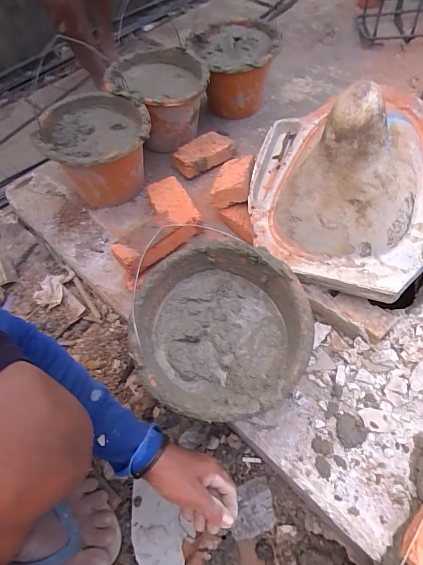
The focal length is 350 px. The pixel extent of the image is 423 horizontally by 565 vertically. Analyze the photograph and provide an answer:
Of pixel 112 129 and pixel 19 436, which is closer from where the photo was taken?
pixel 19 436

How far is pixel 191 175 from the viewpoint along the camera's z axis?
88.1 centimetres

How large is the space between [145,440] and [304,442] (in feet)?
0.849

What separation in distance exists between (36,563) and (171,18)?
2.388 meters

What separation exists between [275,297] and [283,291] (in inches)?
1.59

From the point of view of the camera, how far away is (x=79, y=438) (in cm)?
24.6

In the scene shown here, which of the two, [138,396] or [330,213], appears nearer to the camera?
[330,213]

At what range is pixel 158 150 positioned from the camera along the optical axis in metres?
1.002

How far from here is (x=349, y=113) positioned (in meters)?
0.475

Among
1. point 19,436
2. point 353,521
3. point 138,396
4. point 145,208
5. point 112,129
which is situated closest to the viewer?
point 19,436

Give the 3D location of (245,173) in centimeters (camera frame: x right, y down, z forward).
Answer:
(7.4, -23.6, 75.1)

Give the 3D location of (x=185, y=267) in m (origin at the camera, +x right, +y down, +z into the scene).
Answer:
(-0.042, -0.024, 0.563)

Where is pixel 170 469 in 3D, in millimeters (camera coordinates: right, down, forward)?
(-49, 227, 429)

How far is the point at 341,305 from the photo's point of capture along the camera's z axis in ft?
2.005

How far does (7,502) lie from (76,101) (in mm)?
907

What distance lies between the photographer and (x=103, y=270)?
772mm

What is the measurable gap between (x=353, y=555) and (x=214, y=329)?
1.385 ft

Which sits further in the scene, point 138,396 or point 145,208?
point 145,208

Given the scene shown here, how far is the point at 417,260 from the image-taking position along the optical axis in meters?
0.554

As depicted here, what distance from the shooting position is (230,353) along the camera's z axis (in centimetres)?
51.6

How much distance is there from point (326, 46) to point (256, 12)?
3.637 feet

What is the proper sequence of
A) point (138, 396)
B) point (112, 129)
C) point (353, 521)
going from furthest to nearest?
point (112, 129) > point (138, 396) > point (353, 521)

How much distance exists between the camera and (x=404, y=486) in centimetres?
50.3
